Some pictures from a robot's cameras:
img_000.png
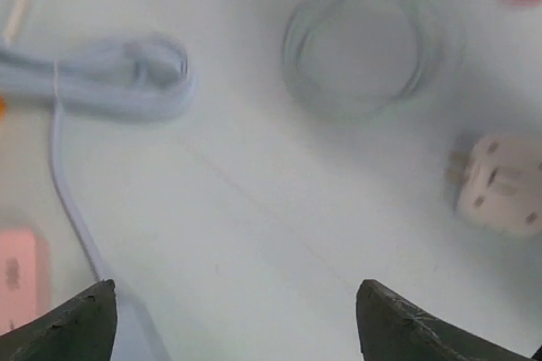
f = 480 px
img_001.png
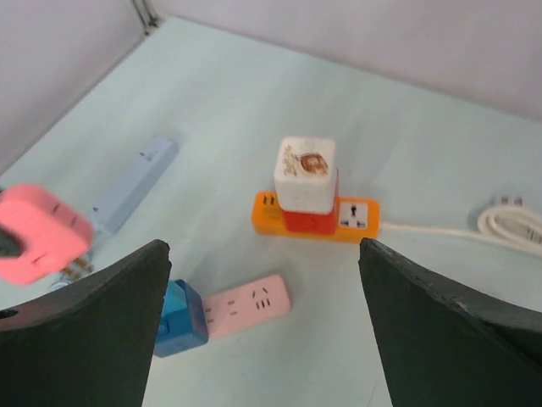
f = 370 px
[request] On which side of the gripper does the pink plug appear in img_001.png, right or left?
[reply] left
